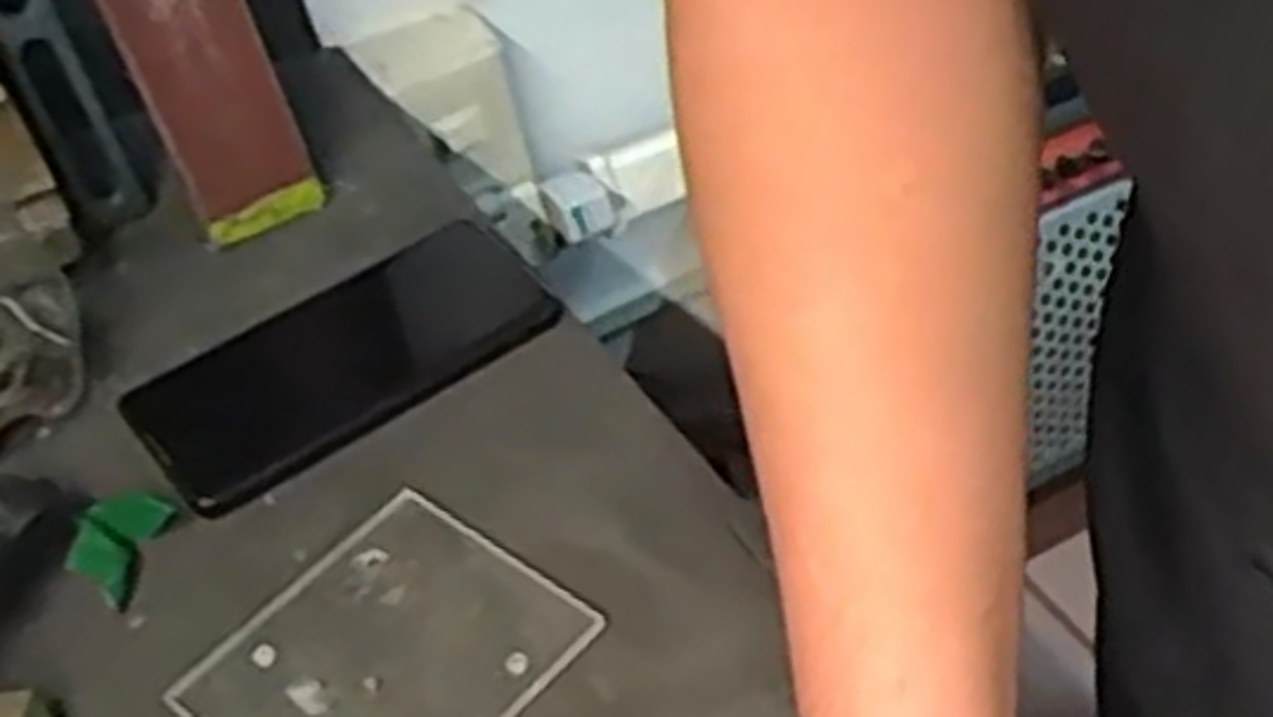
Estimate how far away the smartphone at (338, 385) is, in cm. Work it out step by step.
Edge pixels: (156, 464), (526, 262)
Physical span across the view ≈ 17.2 cm
Span in the image = sqrt((526 - 156)^2 + (464 - 262)^2) = 422 px
Focal length ≈ 1570 px
Depth = focal length * physical span / span in the image = 1570 * 17.2 / 422 = 64.0 cm
